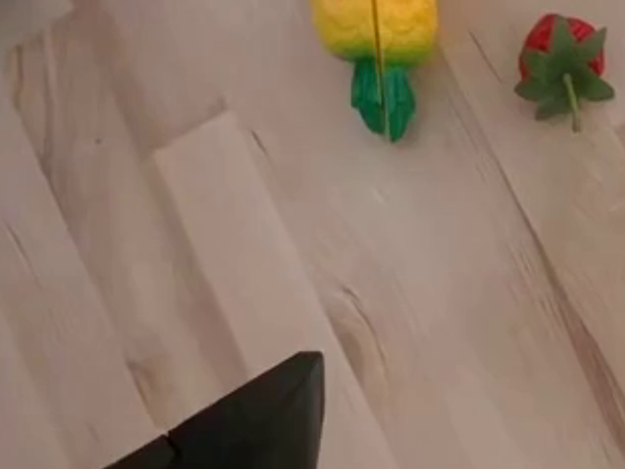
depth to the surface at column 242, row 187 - 12 inches.
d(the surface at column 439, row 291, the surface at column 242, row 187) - 4 inches.
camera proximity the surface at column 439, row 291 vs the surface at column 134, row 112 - The surface at column 439, row 291.
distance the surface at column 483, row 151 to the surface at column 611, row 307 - 3 inches.
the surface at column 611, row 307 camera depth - 9 inches.
